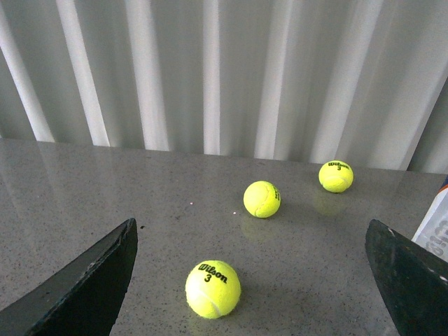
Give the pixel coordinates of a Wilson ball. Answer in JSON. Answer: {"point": [213, 288]}
